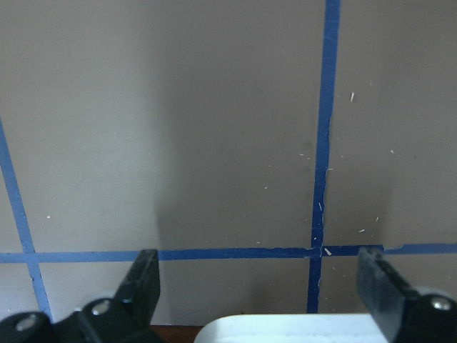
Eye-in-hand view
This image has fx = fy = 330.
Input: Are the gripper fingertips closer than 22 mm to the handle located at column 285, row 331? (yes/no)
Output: no
